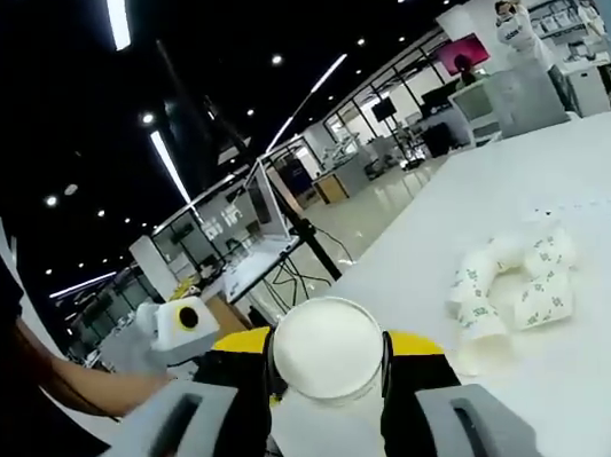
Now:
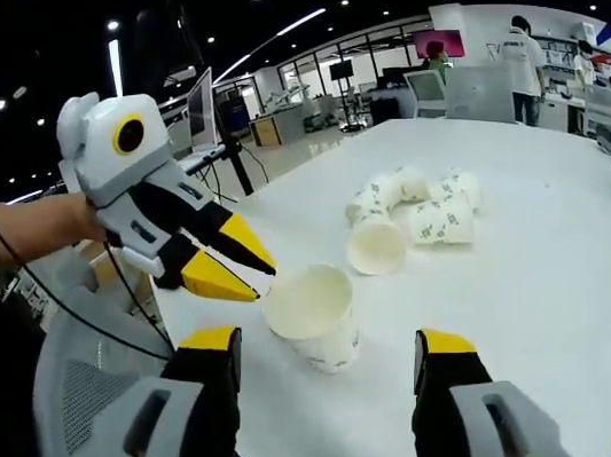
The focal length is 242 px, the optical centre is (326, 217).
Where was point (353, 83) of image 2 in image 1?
[399, 118]
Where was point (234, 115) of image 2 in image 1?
[296, 178]
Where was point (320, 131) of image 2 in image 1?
[383, 174]
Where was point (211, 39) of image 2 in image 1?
[250, 111]
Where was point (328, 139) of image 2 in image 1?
[392, 179]
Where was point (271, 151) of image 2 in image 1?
[340, 205]
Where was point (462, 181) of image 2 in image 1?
[557, 243]
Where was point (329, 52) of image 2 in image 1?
[365, 93]
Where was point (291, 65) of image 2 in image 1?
[335, 117]
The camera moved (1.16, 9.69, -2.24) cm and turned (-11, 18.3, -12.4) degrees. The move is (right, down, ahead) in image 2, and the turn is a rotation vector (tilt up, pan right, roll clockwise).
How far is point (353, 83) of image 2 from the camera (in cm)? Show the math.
In image 1: (399, 118)
Lens distortion: too large to triangulate
Depth ≈ 497.5 cm
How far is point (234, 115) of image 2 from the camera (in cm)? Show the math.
In image 1: (296, 178)
Lens distortion: too large to triangulate
Depth ≈ 525.1 cm
